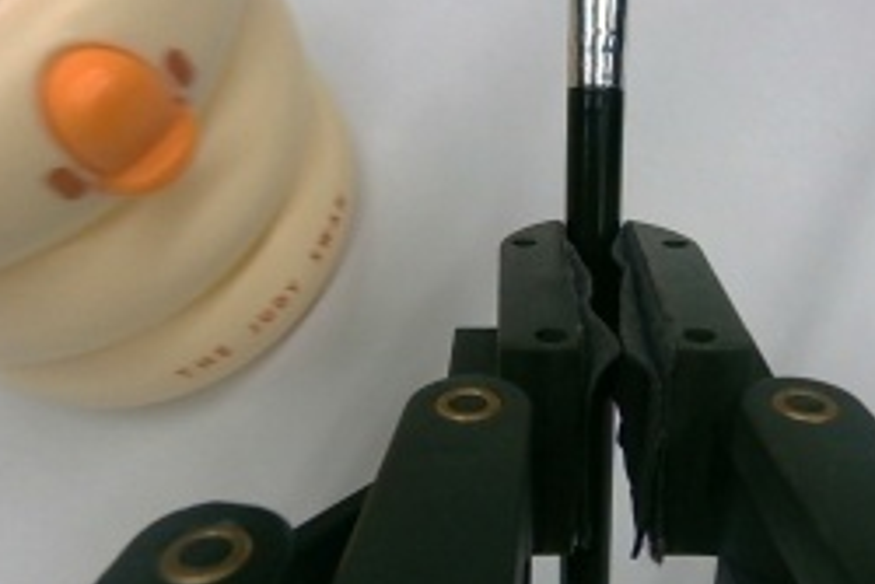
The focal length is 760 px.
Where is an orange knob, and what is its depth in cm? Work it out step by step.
Pixel: (124, 120)
Edges: (75, 159), (159, 75)
Size in pixels = √((159 - 75)² + (159 - 75)²) = 119 px
Physical size ≈ 1.6 cm
Distance = focal length · physical size / size in pixels = 760 · 1.6 / 119 = 10.2 cm
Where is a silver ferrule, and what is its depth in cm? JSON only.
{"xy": [596, 47], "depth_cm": 9.2}
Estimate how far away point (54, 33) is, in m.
0.097
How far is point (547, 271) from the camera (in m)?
0.099
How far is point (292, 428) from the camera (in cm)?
17.4
